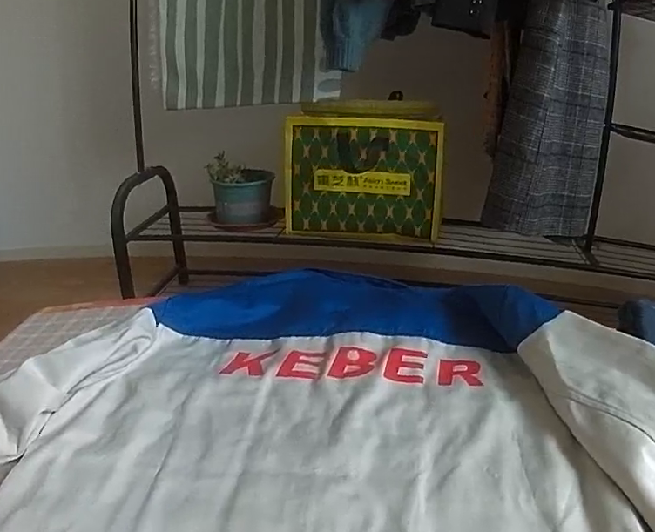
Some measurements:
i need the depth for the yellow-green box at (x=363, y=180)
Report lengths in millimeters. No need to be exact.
The distance from the camera to the yellow-green box at (x=363, y=180) is 1141 mm.
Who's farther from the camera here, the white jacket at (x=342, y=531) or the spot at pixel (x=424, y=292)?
Comparing the white jacket at (x=342, y=531) with the spot at pixel (x=424, y=292), the object at greater depth is the spot at pixel (x=424, y=292).
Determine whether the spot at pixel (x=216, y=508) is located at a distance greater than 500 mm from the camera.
no
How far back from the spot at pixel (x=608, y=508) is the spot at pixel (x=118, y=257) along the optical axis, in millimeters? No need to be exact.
The difference in camera distance, the spot at pixel (x=118, y=257) minus the spot at pixel (x=608, y=508), is 918 mm.
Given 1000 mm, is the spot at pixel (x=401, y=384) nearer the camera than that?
yes
